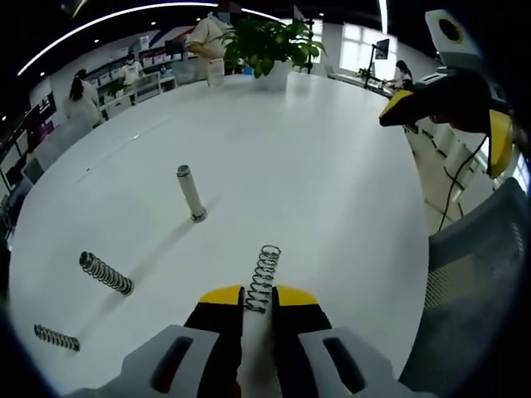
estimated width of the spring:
0.7 inches
